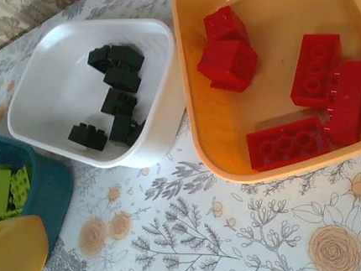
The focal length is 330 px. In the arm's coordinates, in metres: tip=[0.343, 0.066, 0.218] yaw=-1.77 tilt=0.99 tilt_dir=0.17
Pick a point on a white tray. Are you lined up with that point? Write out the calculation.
White tray: pixel (60, 65)
Going straight down, the gripper lands at: (334, 249)
Offset right in the image ~ -0.326 m
Offset up in the image ~ 0.256 m
Image right, in the arm's axes = (cos(yaw), sin(yaw)) = (cos(-1.77), sin(-1.77)) = (-0.198, -0.980)
Image up, in the arm's axes = (-sin(yaw), cos(yaw)) = (0.980, -0.198)
Move = offset right * image right + offset up * image up = -0.326 * (-0.198, -0.980) + 0.256 * (0.980, -0.198) = (0.315, 0.269) m
Goal = tip + move = (0.343, 0.066) + (0.315, 0.269) = (0.658, 0.335) m
Length of the move = sqrt(0.315**2 + 0.269**2) = 0.414 m
Lined up (within 0.02 m)? 0.414 >= 0.02, so no
